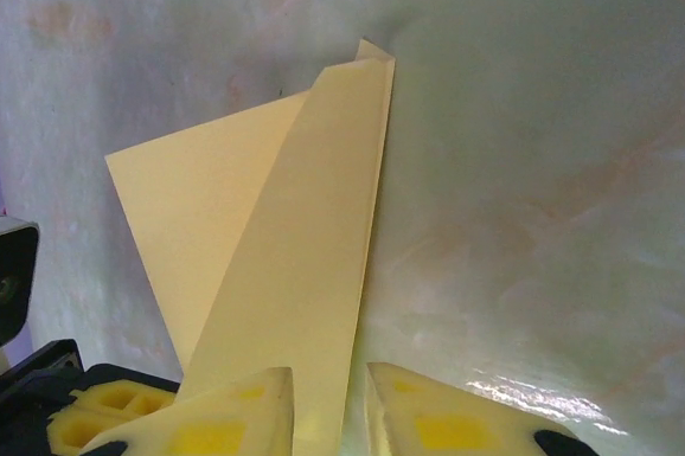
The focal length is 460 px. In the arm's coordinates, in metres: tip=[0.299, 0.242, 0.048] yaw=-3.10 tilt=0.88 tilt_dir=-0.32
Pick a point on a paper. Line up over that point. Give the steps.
Paper: pixel (294, 277)
Spot straight below the gripper: (432, 334)
Error right in the picture ≈ -0.041 m
Error up in the picture ≈ 0.008 m
Picture right, in the arm's axes = (cos(yaw), sin(yaw)) = (cos(-3.10), sin(-3.10)) = (-0.999, -0.042)
Picture up, in the arm's axes = (-sin(yaw), cos(yaw)) = (0.042, -0.999)
Move = error right × picture right + error up × picture up = -0.041 × (-0.999, -0.042) + 0.008 × (0.042, -0.999) = (0.041, -0.006) m
New position = tip + move = (0.299, 0.242) + (0.041, -0.006) = (0.340, 0.236) m
Distance to move = √(0.041² + (-0.006)²) = 0.041 m
Lined up before moving (within 0.02 m)? 0.041 ≥ 0.02, so no
